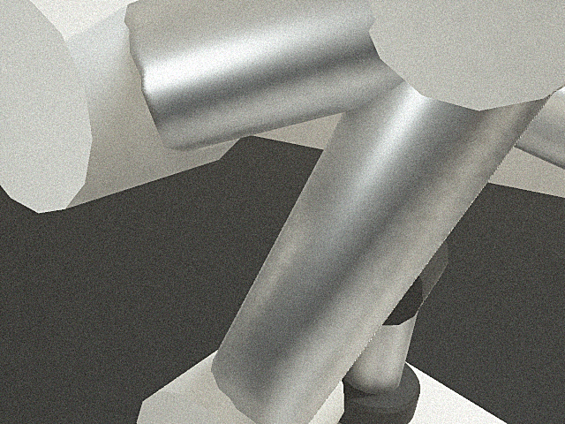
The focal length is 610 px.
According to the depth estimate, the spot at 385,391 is 64.0 cm from the camera.
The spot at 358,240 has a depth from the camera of 27.6 cm.
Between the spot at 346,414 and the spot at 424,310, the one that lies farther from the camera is the spot at 424,310.
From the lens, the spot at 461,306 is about 222.8 cm away.
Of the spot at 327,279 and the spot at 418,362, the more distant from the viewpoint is the spot at 418,362.
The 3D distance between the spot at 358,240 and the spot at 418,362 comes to 172.0 cm.
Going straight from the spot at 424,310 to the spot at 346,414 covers 160.7 cm.
